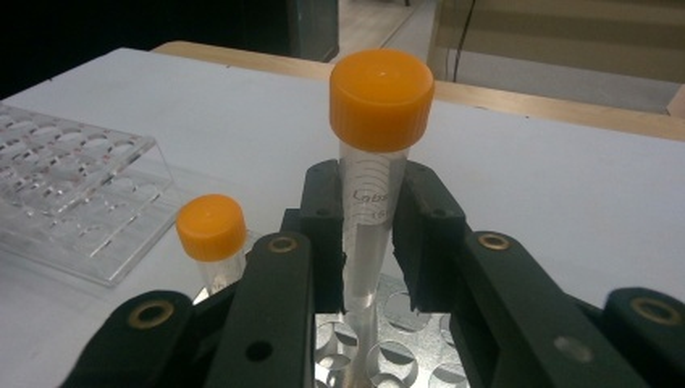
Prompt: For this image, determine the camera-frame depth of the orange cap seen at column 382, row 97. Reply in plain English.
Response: Close to 60mm.

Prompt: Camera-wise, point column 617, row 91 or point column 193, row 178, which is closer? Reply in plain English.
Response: It's point column 193, row 178.

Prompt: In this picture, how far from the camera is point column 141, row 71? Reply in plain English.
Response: Roughly 488mm.

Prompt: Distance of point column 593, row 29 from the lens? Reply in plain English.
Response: Estimated at 1235mm.

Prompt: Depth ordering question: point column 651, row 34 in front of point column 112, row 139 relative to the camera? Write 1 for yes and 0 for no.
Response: 0

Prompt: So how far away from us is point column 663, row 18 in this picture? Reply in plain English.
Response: I'd say 1142mm.

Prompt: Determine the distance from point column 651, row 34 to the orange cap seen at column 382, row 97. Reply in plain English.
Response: It comes to 1607mm.

